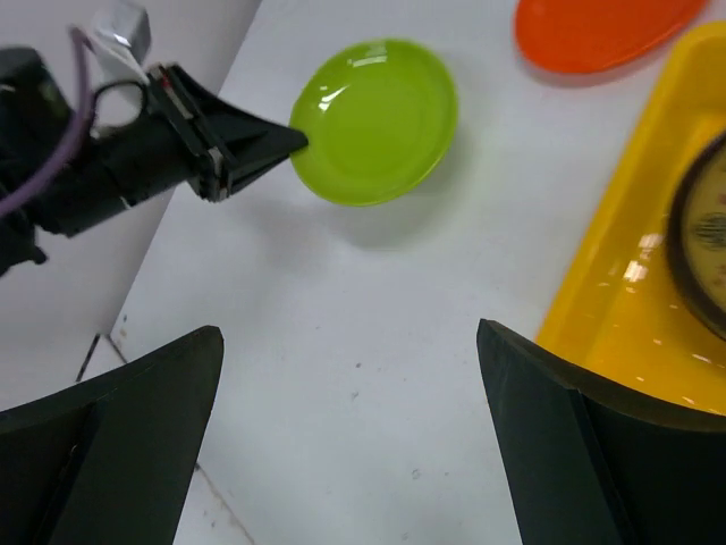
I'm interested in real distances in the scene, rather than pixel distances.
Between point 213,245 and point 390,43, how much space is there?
14.85 inches

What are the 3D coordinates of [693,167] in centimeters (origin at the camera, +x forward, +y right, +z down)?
(25.9, 19.3, -6.3)

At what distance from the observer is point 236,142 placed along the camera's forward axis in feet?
1.19

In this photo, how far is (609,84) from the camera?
1.110 ft

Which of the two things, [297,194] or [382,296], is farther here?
[297,194]

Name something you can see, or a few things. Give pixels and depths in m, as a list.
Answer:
- bin [618,329]: 0.287 m
- orange plate [601,28]: 0.348 m

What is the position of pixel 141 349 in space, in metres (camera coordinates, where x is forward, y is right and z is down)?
(0.686, -0.345, 0.113)

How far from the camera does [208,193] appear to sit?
0.38 metres

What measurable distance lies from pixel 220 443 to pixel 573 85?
501 millimetres

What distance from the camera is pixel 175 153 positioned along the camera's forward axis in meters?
0.34

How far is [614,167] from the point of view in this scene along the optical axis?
320mm

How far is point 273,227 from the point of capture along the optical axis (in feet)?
1.82

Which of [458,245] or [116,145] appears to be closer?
[116,145]

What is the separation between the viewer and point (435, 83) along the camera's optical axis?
0.36 meters

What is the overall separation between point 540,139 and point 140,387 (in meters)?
0.35

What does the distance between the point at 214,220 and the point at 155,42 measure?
0.33 metres

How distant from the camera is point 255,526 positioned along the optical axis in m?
0.44

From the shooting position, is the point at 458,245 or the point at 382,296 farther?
the point at 382,296
